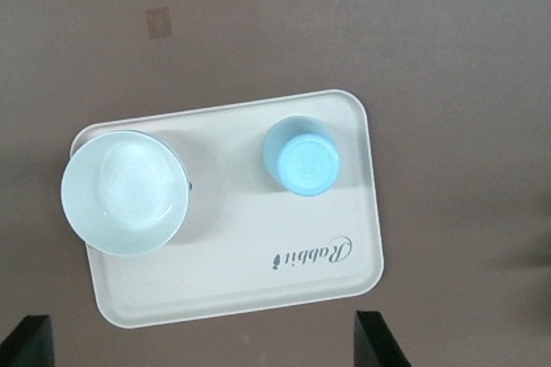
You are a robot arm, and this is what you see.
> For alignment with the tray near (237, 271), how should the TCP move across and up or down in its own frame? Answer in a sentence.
Aligning the claw with the tray near (237, 271) in the gripper's own frame takes 0.9 centimetres to the right and 12.2 centimetres down.
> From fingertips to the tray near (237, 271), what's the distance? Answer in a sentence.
The tray near (237, 271) is located 38.9 centimetres from the end effector's fingertips.
